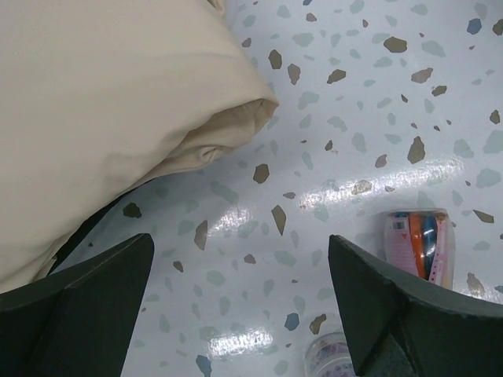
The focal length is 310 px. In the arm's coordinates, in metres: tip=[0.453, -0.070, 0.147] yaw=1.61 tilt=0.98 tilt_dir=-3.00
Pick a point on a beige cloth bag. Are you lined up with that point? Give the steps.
Beige cloth bag: pixel (94, 102)
Spot straight below the gripper: (267, 237)
Gap right in the image ≈ -0.074 m
Gap up in the image ≈ 0.070 m
Image right, in the arm's axes = (cos(yaw), sin(yaw)) = (cos(1.61), sin(1.61)) = (-0.039, 0.999)
Image up, in the arm's axes = (-sin(yaw), cos(yaw)) = (-0.999, -0.039)
Move = gap right · image right + gap up · image up = -0.074 · (-0.039, 0.999) + 0.070 · (-0.999, -0.039) = (-0.067, -0.077) m
Target = tip + move = (0.453, -0.070) + (-0.067, -0.077) = (0.386, -0.147) m
Length of the move = √((-0.067)² + (-0.077)²) = 0.102 m
Lined up (within 0.02 m)? 0.102 ≥ 0.02, so no
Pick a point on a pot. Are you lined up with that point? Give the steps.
Pot: pixel (334, 360)
Spot straight below the gripper: (267, 237)
Gap right in the image ≈ 0.053 m
Gap up in the image ≈ -0.091 m
Image right, in the arm's axes = (cos(yaw), sin(yaw)) = (cos(1.61), sin(1.61)) = (-0.039, 0.999)
Image up, in the arm's axes = (-sin(yaw), cos(yaw)) = (-0.999, -0.039)
Move = gap right · image right + gap up · image up = 0.053 · (-0.039, 0.999) + (-0.091) · (-0.999, -0.039) = (0.089, 0.056) m
Target = tip + move = (0.453, -0.070) + (0.089, 0.056) = (0.542, -0.014) m
Length of the move = √(0.089² + 0.056²) = 0.105 m
Lined up (within 0.02 m)? 0.105 ≥ 0.02, so no
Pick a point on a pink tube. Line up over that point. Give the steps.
Pink tube: pixel (420, 243)
Spot straight below the gripper: (267, 237)
Gap right in the image ≈ 0.117 m
Gap up in the image ≈ -0.004 m
Image right, in the arm's axes = (cos(yaw), sin(yaw)) = (cos(1.61), sin(1.61)) = (-0.039, 0.999)
Image up, in the arm's axes = (-sin(yaw), cos(yaw)) = (-0.999, -0.039)
Move = gap right · image right + gap up · image up = 0.117 · (-0.039, 0.999) + (-0.004) · (-0.999, -0.039) = (-0.001, 0.117) m
Target = tip + move = (0.453, -0.070) + (-0.001, 0.117) = (0.452, 0.047) m
Length of the move = √((-0.001)² + 0.117²) = 0.117 m
Lined up already (within 0.02 m)? 0.117 ≥ 0.02, so no
